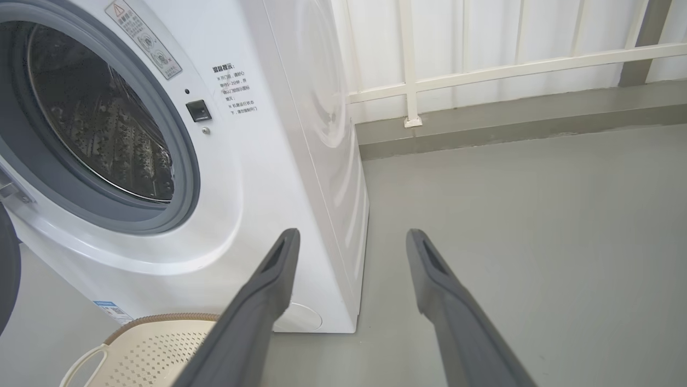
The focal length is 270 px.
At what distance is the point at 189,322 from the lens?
479mm

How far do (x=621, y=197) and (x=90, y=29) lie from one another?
101.0 cm

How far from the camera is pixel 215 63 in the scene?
242 millimetres

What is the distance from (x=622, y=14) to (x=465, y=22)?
510mm

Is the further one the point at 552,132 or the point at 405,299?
the point at 552,132

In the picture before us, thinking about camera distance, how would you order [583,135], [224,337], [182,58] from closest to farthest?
1. [224,337]
2. [182,58]
3. [583,135]

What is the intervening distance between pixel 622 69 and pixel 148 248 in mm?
1533

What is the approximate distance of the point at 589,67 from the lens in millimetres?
922

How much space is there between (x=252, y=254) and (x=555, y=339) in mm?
509

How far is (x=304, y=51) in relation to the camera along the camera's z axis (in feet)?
1.09

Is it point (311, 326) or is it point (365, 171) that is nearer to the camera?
point (311, 326)

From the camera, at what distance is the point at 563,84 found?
96.6cm

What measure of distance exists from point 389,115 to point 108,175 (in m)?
0.91

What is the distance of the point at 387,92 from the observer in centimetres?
97.3

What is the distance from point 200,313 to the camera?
0.52 m

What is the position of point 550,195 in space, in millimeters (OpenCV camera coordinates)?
(534, 6, 676)

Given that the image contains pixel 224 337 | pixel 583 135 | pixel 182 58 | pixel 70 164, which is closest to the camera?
pixel 224 337

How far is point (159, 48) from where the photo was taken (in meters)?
0.26

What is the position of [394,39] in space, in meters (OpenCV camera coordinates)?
(0.174, -0.519, 0.887)

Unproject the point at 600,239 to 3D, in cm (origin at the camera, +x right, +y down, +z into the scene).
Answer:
(54.5, 9.8, 54.5)

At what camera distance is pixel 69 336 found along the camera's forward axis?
631 mm

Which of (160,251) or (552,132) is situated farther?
(552,132)

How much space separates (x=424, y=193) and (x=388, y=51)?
1.664 ft
